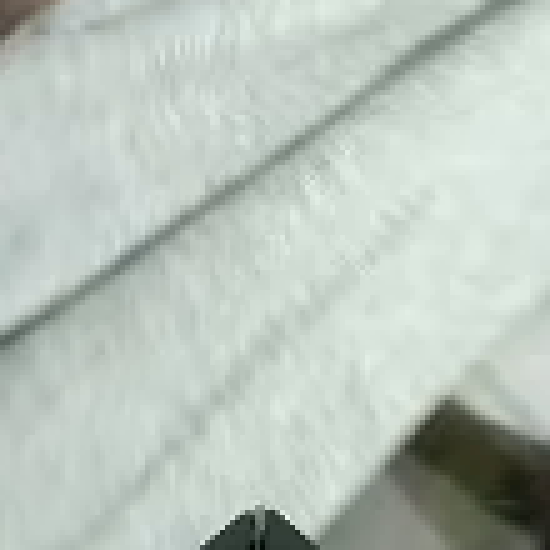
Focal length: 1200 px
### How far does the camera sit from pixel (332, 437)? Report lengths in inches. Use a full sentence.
Seen from the camera, pixel (332, 437) lies at a depth of 12.8 inches.

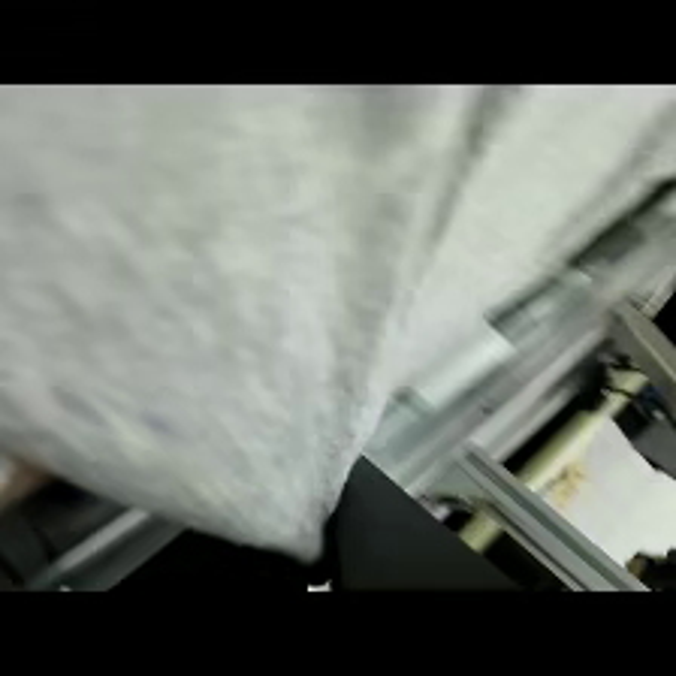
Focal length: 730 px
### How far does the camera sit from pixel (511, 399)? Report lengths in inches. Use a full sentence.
Seen from the camera, pixel (511, 399) lies at a depth of 18.1 inches.

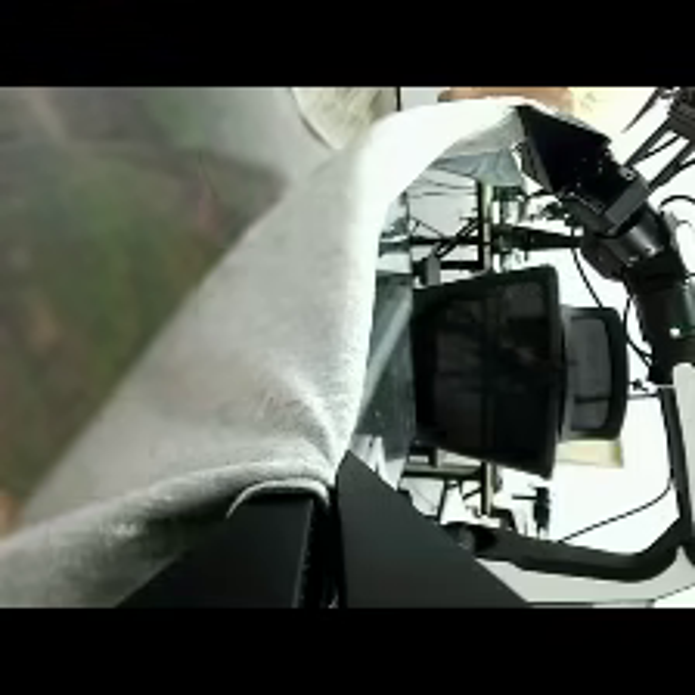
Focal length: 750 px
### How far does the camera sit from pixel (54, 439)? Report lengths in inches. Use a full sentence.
Seen from the camera, pixel (54, 439) lies at a depth of 14.2 inches.

